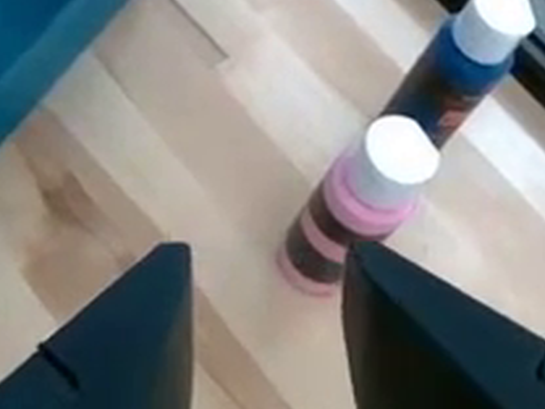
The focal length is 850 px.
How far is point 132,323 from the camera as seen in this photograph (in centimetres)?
8.0

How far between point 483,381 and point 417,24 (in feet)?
1.343

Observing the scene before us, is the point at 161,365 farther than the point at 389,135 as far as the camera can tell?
No

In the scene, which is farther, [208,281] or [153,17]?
[153,17]

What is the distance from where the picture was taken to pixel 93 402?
6.6 cm

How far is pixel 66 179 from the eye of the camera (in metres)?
0.368

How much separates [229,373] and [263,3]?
19.5 centimetres

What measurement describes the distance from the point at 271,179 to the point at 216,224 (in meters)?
0.036

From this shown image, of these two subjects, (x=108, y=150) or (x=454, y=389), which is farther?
(x=108, y=150)

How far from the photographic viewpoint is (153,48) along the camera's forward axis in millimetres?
411

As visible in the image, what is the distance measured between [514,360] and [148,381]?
3.1 cm

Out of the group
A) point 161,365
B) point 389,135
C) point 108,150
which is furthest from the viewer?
point 108,150

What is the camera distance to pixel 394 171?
0.293 m

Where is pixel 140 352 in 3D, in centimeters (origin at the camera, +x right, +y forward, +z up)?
(-1.2, 7.5, -1.3)

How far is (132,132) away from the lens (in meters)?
0.387

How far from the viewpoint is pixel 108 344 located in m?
0.076

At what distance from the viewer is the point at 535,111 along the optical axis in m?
0.455

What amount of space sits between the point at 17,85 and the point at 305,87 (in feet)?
0.504

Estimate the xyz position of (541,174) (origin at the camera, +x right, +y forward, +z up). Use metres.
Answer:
(0.133, 0.437, 0.016)

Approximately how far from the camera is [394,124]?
0.300 meters

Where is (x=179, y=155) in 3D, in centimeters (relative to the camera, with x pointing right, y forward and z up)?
(-4.3, 38.8, 2.3)

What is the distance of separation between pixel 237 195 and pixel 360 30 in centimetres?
12.4

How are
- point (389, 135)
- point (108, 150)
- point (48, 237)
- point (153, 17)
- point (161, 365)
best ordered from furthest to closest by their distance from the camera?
point (153, 17), point (108, 150), point (48, 237), point (389, 135), point (161, 365)
